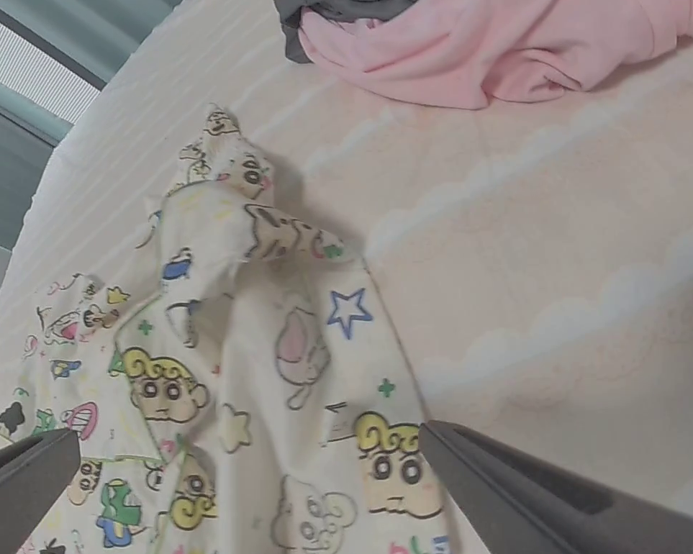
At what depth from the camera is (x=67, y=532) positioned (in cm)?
21.8

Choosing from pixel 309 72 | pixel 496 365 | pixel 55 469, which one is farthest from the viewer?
pixel 309 72

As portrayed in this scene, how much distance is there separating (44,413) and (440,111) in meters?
0.447

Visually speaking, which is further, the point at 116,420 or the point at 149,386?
the point at 116,420

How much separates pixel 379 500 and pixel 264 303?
9.8 cm

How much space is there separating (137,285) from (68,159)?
0.894m

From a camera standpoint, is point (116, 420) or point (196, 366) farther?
point (116, 420)

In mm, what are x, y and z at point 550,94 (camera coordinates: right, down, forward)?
(109, -88, 174)

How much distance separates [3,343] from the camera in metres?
0.546

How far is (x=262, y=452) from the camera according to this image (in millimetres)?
163

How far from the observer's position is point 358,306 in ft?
0.596

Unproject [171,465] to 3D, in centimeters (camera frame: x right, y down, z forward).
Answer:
(-9.3, 11.0, 18.4)

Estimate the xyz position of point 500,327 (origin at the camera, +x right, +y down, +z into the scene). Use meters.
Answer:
(0.062, 0.020, 0.149)

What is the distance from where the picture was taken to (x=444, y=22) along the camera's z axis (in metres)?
0.182

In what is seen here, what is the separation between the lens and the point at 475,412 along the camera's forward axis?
14.2cm

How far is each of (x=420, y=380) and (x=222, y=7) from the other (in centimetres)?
69.1

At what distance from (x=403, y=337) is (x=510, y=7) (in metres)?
0.164

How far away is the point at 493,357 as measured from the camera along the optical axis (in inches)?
5.77

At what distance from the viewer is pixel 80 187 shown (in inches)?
23.86

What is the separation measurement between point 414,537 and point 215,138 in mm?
318

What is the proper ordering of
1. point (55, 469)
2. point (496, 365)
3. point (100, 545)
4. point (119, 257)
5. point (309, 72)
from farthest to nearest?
point (119, 257) > point (309, 72) > point (100, 545) > point (496, 365) > point (55, 469)

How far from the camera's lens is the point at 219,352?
0.177m

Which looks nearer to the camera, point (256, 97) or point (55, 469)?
point (55, 469)
